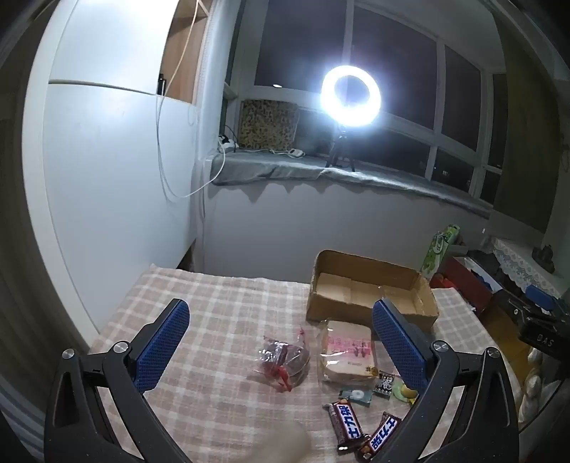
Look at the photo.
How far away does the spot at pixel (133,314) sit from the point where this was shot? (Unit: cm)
Around 31.1cm.
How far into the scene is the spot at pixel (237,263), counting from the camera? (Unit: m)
Around 0.923m.
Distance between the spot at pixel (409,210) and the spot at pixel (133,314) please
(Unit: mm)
Around 1019mm.
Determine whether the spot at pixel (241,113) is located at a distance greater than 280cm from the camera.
No.
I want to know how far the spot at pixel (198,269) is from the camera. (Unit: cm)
Around 92.9cm.
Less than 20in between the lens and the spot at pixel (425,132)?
No.
